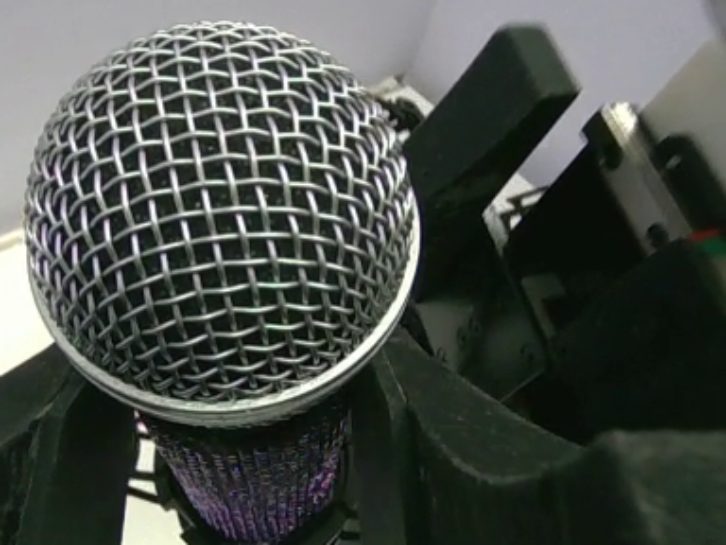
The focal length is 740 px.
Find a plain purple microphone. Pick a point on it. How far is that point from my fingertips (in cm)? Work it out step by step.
Where the fingertips would meet: pixel (249, 310), depth ≈ 14.9 cm
Plain purple microphone: pixel (224, 218), depth ≈ 8.2 cm
Ahead = object depth - fingertip depth = 8.2 - 14.9 = -6.7 cm
Right of the fingertips ≈ 0.0 cm
Down from the fingertips ≈ -1.9 cm
Straight-line distance = √(ahead² + right² + down²) = √((-6.7)² + 0.0² + (-1.9)²) = 7.0 cm
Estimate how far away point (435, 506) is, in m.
0.07
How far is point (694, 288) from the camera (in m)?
0.13
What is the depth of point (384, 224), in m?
0.09
